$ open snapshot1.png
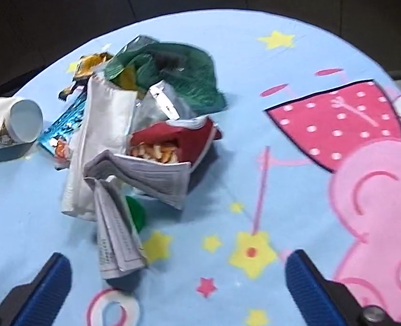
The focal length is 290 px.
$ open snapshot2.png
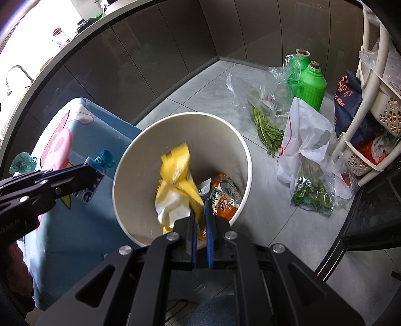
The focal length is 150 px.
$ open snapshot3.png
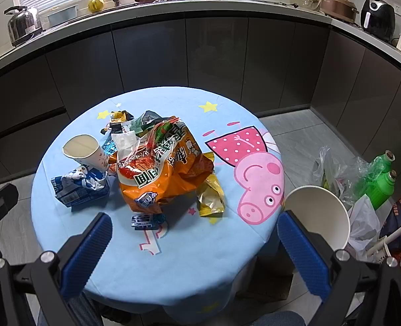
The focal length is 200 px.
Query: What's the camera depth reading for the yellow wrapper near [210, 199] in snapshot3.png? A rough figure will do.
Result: 32 centimetres
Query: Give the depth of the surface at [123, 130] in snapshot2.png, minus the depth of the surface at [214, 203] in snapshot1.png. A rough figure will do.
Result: 17 centimetres
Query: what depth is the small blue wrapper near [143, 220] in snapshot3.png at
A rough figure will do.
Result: 30 centimetres
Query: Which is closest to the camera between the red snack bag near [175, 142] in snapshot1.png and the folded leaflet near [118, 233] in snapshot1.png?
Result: the folded leaflet
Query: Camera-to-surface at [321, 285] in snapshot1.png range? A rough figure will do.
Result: 8 centimetres
